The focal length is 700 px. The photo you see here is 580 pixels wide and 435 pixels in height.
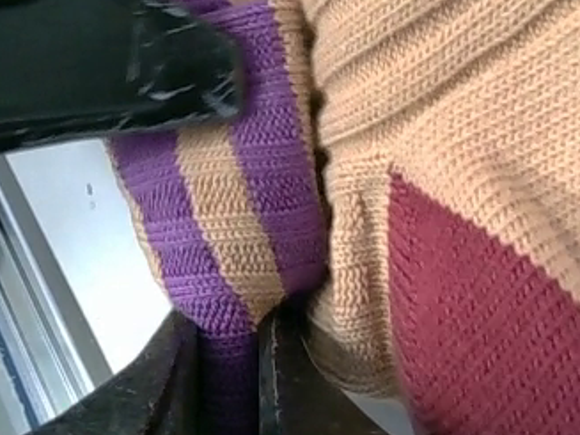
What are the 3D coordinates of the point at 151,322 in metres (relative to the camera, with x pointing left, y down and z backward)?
(0.043, 0.032, -0.213)

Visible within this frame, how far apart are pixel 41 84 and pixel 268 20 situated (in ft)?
0.128

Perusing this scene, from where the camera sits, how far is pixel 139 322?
0.715ft

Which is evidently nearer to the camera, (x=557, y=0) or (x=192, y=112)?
(x=557, y=0)

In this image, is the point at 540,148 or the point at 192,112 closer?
the point at 540,148

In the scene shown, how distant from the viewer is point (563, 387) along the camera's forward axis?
0.091 meters

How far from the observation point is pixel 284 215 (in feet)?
0.396

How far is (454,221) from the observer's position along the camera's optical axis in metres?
0.100

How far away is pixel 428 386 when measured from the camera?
104 millimetres

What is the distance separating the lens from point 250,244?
122 mm

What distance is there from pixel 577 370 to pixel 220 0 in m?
0.081

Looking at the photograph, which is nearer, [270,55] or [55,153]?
[270,55]

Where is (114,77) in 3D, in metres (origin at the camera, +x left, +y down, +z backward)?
(0.029, -0.023, -0.114)

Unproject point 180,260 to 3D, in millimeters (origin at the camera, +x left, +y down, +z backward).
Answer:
(20, 8, -124)

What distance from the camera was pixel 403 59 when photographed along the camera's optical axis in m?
0.105

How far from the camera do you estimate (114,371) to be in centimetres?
23.8

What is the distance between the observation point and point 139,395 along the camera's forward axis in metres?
0.090

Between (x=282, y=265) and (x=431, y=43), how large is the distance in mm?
45

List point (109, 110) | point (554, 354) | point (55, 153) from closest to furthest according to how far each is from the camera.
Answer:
1. point (554, 354)
2. point (109, 110)
3. point (55, 153)

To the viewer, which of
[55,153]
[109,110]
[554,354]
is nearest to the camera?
[554,354]

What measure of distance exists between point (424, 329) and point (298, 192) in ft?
0.106

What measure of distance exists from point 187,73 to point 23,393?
0.798 feet
